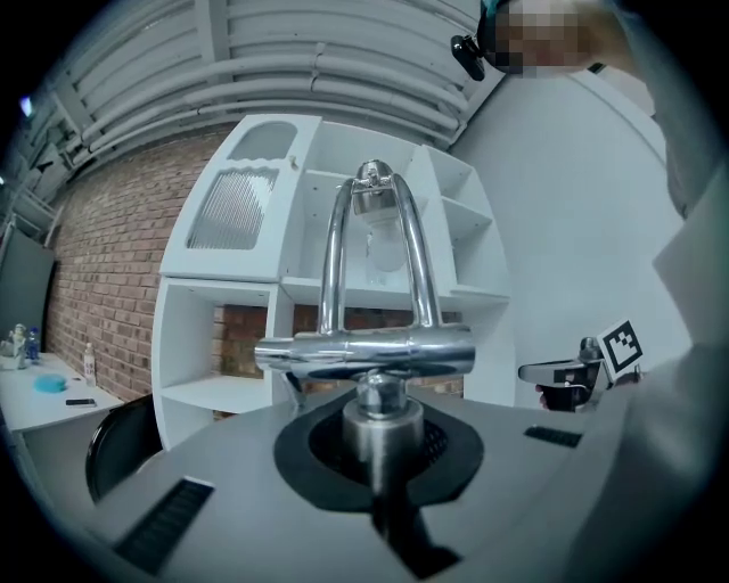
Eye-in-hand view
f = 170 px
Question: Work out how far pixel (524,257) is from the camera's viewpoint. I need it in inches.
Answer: About 26.9 inches

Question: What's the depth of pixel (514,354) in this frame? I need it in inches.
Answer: About 17.7 inches

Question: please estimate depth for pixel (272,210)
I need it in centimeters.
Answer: About 32.7 centimeters

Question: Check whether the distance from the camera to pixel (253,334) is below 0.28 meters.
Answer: No

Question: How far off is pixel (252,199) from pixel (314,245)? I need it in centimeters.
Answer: About 28.5 centimeters

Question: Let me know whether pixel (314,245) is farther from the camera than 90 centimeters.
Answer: No

